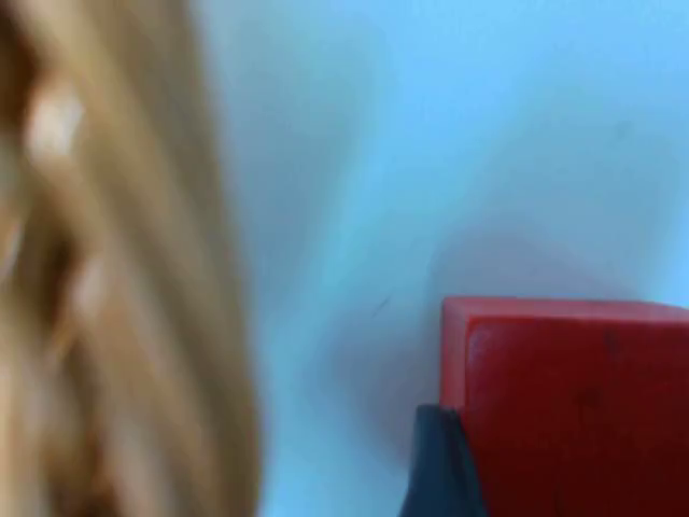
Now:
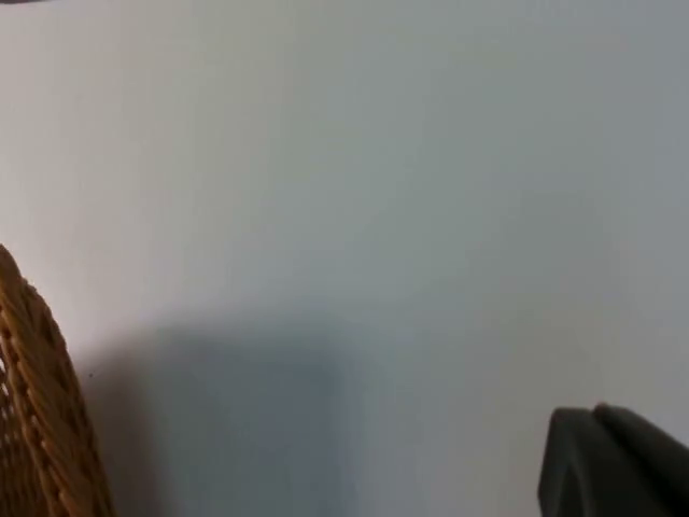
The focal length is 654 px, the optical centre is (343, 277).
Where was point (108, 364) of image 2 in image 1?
out of view
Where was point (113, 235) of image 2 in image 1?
out of view
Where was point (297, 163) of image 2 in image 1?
out of view
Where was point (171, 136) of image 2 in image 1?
out of view
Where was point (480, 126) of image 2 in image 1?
out of view
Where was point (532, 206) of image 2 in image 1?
out of view
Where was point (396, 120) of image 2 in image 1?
out of view
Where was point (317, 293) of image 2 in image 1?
out of view
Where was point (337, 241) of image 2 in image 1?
out of view
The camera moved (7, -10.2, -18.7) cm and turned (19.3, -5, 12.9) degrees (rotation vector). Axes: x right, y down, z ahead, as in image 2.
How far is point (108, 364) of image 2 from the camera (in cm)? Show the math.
Match in image 1: out of view, so can't triangulate
Estimated depth ≈ 41.6 cm
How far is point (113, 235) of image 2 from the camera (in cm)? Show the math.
Match in image 1: out of view, so can't triangulate
Estimated depth ≈ 44.4 cm
